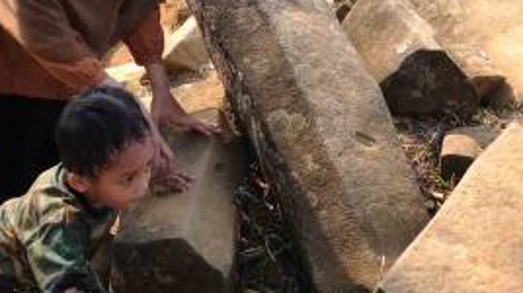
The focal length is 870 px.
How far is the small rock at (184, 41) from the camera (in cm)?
381.6
